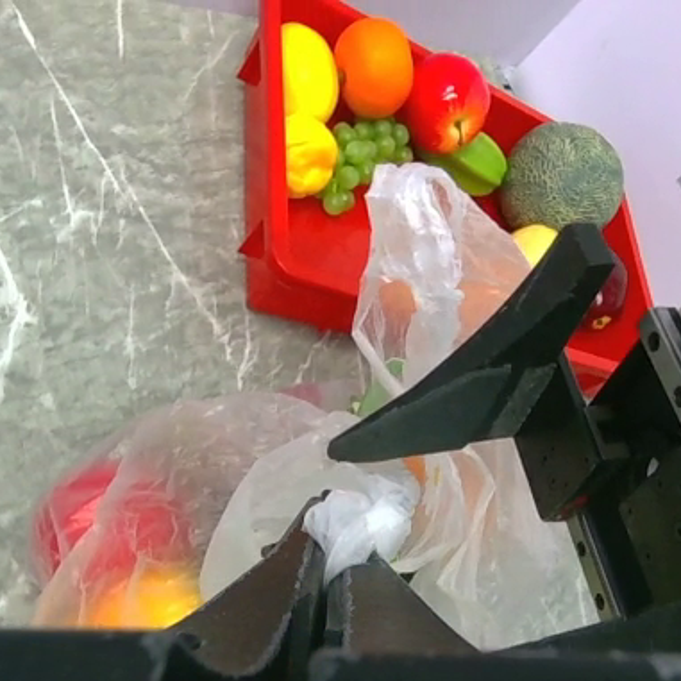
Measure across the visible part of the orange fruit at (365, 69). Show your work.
Real span ≈ 6.0 cm
Endpoints: (340, 74), (412, 61)
Apparent span = √((412 − 340)² + (74 − 61)²) = 73 px
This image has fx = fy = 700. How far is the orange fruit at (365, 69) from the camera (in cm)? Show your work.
Distance from the camera = focal length × real span / apparent span = 700 × 6.0 / 73 = 57.5 cm
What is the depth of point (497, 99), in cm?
67.4
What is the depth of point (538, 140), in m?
0.67
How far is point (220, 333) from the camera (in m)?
0.50
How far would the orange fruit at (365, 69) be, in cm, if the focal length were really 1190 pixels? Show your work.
Distance from the camera = focal length × real span / apparent span = 1190 × 6.0 / 73 = 97.8 cm
